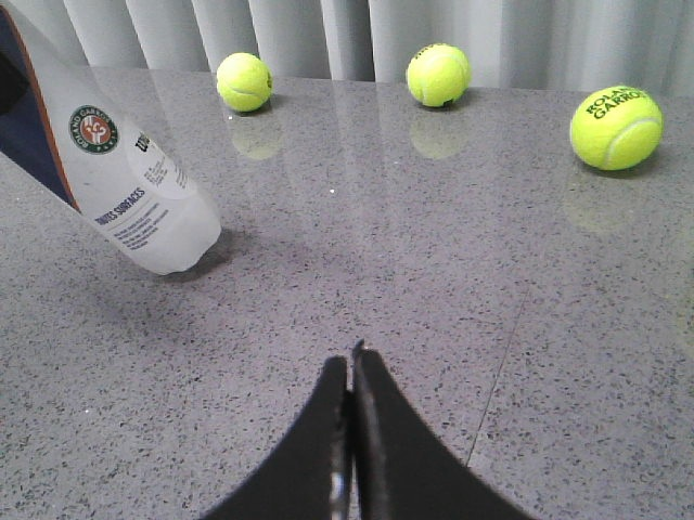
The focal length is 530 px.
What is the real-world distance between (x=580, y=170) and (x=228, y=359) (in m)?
0.329

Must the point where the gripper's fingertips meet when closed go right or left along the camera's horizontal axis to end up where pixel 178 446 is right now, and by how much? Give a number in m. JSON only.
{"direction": "left", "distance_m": 0.092}

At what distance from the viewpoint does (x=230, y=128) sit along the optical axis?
2.065 feet

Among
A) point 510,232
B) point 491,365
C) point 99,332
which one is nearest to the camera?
point 491,365

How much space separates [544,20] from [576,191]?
0.898 feet

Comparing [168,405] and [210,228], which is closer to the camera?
[168,405]

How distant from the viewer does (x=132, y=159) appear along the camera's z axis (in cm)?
33.6

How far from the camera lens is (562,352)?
0.306m

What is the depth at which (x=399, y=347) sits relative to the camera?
1.065 ft

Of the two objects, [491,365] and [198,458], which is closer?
[198,458]

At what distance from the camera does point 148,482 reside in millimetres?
274

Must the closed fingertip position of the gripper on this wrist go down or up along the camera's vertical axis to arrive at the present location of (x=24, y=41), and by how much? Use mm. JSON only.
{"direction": "up", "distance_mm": 145}

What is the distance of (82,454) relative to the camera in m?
0.293

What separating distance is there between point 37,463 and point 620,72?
63.4cm

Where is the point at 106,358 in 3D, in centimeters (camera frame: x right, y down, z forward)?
(-15.4, 7.2, 35.0)

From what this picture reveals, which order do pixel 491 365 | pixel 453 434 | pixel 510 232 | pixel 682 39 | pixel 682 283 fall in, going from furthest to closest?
1. pixel 682 39
2. pixel 510 232
3. pixel 682 283
4. pixel 491 365
5. pixel 453 434

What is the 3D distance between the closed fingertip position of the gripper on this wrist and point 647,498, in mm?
195

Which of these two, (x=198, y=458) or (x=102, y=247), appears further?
(x=102, y=247)

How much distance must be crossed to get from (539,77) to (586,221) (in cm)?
31.4

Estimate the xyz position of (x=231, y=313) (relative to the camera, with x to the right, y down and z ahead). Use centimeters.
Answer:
(-7.7, 4.6, 36.9)

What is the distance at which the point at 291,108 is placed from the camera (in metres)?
0.652

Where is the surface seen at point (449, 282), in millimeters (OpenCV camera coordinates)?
(72, 24, 365)

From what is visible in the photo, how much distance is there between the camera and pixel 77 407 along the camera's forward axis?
320mm

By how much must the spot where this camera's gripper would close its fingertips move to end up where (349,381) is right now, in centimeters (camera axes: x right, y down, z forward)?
(-0.1, 2.0, 8.9)

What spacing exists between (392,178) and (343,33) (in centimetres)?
30.0

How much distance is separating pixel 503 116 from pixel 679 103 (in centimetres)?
16.8

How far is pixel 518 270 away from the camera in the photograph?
367 millimetres
